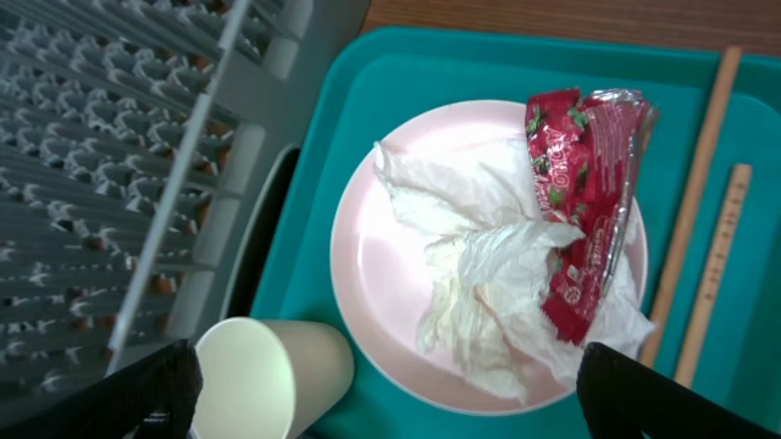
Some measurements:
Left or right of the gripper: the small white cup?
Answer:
Left, that's it.
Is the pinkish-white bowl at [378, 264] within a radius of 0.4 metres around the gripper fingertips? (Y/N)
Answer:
Y
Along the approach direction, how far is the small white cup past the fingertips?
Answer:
The small white cup: 0.08 metres.
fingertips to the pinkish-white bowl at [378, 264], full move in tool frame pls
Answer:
The gripper should go 0.01 metres left, 0.07 metres down and 0.16 metres forward.
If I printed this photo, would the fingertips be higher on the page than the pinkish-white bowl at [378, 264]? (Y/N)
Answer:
N.
